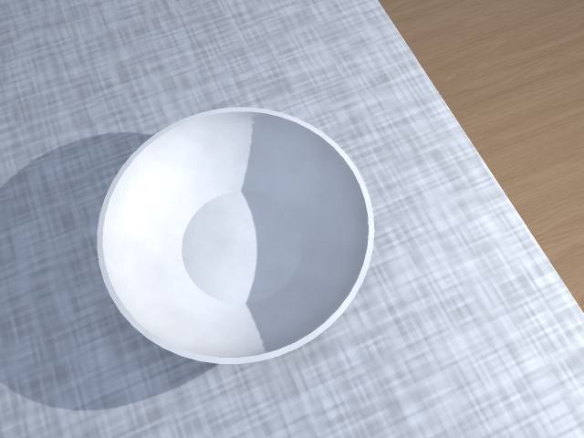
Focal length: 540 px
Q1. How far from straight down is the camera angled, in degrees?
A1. about 23°

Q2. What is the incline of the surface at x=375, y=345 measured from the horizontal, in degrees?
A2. about 0°

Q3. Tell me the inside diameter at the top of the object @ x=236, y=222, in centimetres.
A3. about 17 cm

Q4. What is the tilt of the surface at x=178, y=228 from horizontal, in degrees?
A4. about 28°

